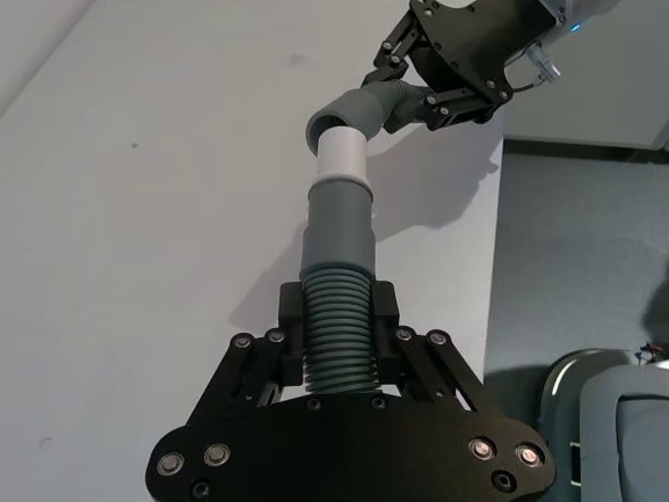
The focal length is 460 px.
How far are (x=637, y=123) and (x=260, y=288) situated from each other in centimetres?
108.5

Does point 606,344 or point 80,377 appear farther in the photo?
point 606,344

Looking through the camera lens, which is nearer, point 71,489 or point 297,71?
point 71,489

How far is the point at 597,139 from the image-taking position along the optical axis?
3.615ft

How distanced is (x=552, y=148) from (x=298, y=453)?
1.260 meters

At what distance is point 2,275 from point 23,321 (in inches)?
1.86

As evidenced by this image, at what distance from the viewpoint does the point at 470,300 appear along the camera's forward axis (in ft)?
0.981

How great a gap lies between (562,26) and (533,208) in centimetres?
88.1

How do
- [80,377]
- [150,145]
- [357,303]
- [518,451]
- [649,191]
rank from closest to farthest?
[518,451], [357,303], [80,377], [150,145], [649,191]

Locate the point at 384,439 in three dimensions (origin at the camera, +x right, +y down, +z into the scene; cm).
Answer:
(1.1, 4.2, 10.2)

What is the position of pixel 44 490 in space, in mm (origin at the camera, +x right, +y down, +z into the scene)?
(-168, 139, 259)

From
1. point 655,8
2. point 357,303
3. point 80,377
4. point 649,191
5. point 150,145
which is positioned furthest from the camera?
point 649,191

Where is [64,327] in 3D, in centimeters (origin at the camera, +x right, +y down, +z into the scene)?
(-18.6, 5.3, 30.8)

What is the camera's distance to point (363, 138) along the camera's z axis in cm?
19.9

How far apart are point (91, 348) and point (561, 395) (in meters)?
0.772

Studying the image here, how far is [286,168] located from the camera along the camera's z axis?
14.15 inches

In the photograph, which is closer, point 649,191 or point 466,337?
point 466,337

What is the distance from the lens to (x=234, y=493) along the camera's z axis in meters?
0.091

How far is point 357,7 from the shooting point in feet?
1.488

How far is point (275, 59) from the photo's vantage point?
16.62 inches

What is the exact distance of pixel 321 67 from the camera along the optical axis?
16.20 inches

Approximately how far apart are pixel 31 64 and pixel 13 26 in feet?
0.120

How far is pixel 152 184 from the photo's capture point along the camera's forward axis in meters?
0.361
